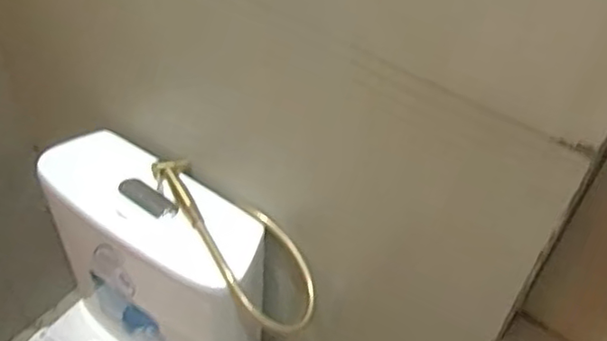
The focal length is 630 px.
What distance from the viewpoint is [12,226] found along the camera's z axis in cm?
134.4

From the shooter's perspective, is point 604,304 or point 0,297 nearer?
point 604,304

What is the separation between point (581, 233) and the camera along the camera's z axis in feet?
2.177

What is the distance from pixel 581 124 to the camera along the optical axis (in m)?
0.518

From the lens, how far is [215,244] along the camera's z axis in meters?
0.858

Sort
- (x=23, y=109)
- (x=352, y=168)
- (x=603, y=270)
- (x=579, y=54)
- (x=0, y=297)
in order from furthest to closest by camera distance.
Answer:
(x=0, y=297)
(x=23, y=109)
(x=352, y=168)
(x=603, y=270)
(x=579, y=54)

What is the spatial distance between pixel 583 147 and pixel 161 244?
0.557 m

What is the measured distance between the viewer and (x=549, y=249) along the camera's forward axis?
0.702 m

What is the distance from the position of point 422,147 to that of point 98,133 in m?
0.555

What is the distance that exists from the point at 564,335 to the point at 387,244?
239 mm

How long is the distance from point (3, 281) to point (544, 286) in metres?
1.184

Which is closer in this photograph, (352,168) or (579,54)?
(579,54)

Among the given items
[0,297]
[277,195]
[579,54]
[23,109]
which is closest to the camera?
[579,54]

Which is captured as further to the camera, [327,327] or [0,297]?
[0,297]

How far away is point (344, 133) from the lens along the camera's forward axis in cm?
73.0

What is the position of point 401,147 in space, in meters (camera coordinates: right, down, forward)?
(0.107, -0.025, 0.683)

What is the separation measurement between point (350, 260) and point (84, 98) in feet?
2.375

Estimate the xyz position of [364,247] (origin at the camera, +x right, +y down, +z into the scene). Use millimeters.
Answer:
(84, 106, 856)

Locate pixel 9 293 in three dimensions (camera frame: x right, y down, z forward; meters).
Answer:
(-0.677, 0.284, 1.448)

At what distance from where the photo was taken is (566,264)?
0.697 meters

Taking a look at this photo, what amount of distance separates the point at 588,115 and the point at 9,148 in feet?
3.656

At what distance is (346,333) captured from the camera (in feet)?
3.147

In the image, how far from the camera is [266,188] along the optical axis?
898 mm
